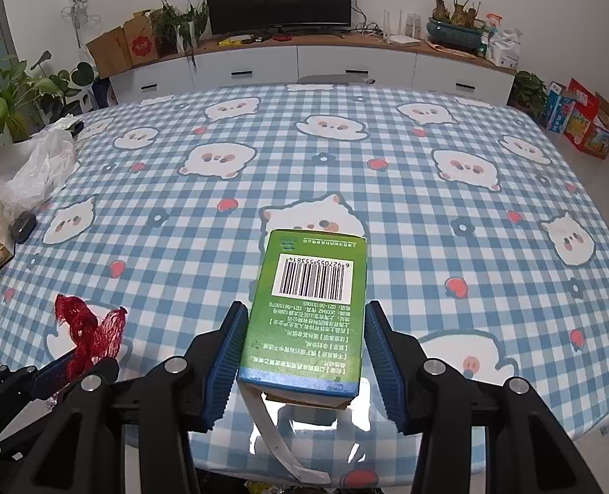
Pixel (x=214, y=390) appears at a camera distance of 0.071 m.
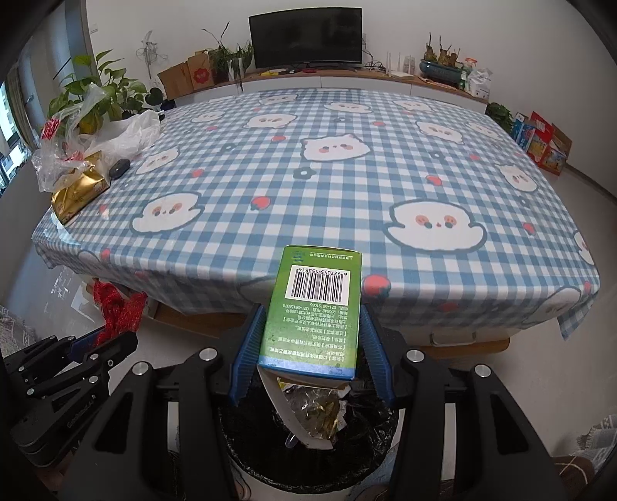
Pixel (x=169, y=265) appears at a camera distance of 0.218 m.
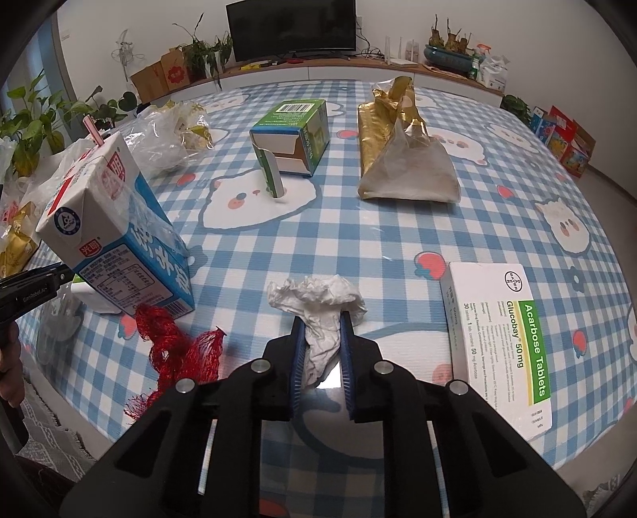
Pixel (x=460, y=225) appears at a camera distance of 0.175 m.
